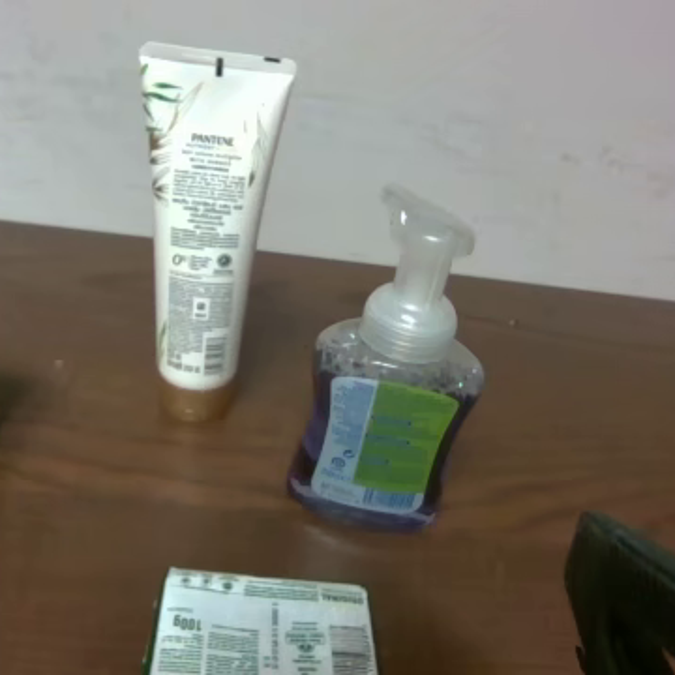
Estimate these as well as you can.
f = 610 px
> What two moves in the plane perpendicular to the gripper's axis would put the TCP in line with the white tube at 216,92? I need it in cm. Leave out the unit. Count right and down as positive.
(-3, -6)
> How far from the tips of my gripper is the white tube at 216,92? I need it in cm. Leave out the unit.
25
